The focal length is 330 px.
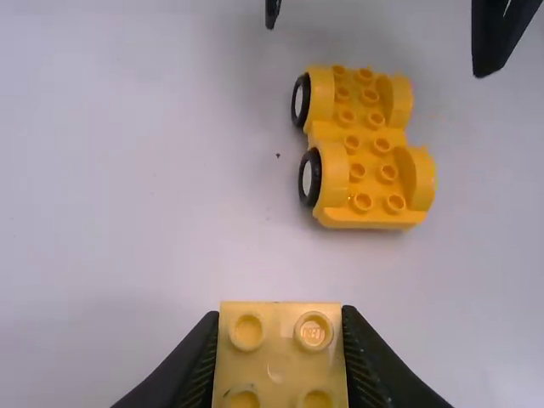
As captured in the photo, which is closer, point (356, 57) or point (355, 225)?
point (355, 225)

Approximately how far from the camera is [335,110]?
172mm

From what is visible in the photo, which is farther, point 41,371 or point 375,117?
point 375,117

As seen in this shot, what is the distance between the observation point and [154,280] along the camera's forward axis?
0.449ft

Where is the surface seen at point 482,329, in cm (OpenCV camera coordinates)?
(9.7, 5.8, 15.7)

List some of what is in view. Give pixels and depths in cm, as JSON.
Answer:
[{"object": "yellow block", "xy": [279, 362], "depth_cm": 8.1}]

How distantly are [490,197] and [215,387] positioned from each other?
188 mm

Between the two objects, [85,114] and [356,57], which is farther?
[356,57]

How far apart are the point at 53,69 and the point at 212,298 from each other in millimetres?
147

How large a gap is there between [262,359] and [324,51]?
0.20 metres

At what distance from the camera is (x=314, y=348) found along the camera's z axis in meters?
0.08

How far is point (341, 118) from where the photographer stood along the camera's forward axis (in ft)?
0.54

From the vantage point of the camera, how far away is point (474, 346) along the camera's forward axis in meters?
0.15

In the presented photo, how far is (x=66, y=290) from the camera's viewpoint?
129 millimetres

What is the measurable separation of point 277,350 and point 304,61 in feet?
0.61

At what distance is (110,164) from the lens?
15.6 centimetres

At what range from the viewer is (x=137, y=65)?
0.18m

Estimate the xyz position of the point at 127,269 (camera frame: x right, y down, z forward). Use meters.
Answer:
(-0.063, 0.026, 0.136)
